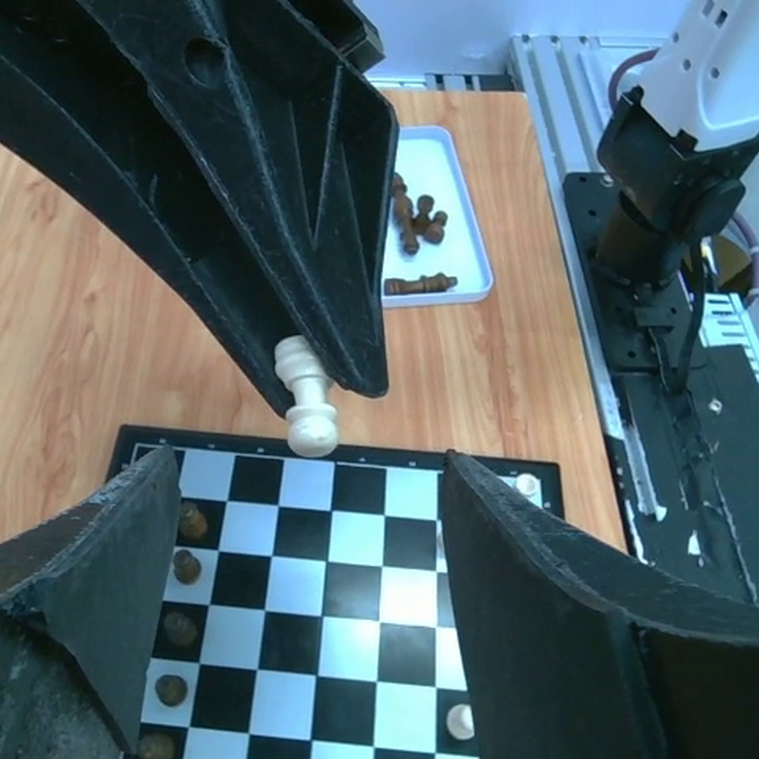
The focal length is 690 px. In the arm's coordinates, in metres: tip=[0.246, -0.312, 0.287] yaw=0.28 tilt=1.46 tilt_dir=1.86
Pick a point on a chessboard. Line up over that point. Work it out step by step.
Chessboard: pixel (315, 668)
Going straight down, the gripper lands at: (329, 678)
Gap right in the picture ≈ -0.008 m
Gap up in the picture ≈ 0.005 m
Picture right, in the arm's axes = (cos(yaw), sin(yaw)) = (cos(0.28), sin(0.28)) = (0.961, 0.276)
Picture up, in the arm's axes = (-sin(yaw), cos(yaw)) = (-0.276, 0.961)
Move = gap right × picture right + gap up × picture up = -0.008 × (0.961, 0.276) + 0.005 × (-0.276, 0.961) = (-0.009, 0.003) m
Target = tip + move = (0.246, -0.312) + (-0.009, 0.003) = (0.237, -0.309) m
Length of the move = √((-0.009)² + 0.003²) = 0.009 m
Lined up already (within 0.02 m)? 0.009 < 0.02, so yes
